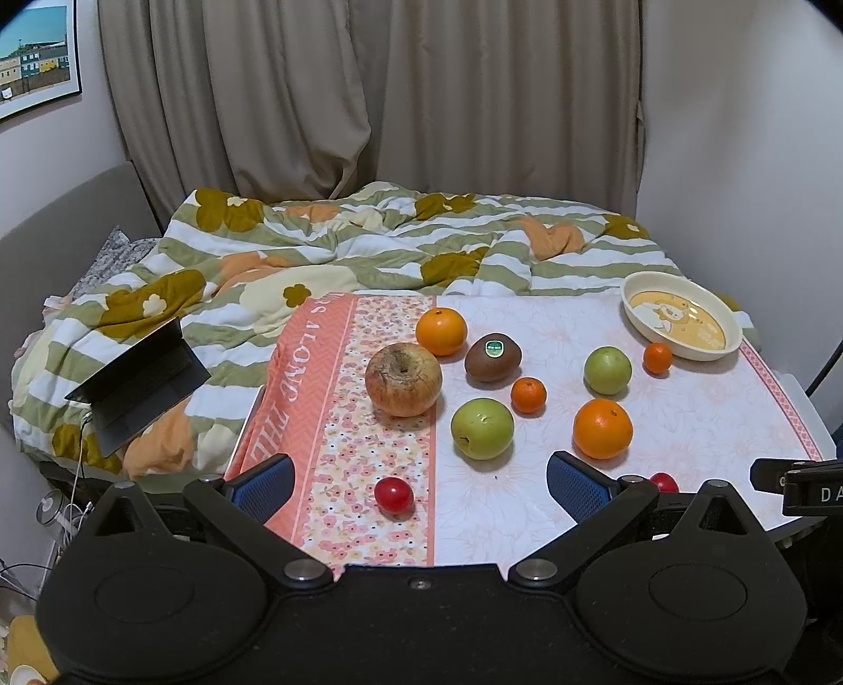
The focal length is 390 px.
From the camera's viewpoint, the farther of the small mandarin and the cherry tomato is the small mandarin.
Between the striped floral duvet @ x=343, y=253 and the kiwi, the lens is nearest to the kiwi.
The true width of the small mandarin is 4 centimetres.
A grasp on the cherry tomato requires a jaw opening of about 3 centimetres.
Depth comparison of the open laptop and the blotchy yellow-red apple: the farther is the open laptop.
The range from the camera to the orange is 43 centimetres.
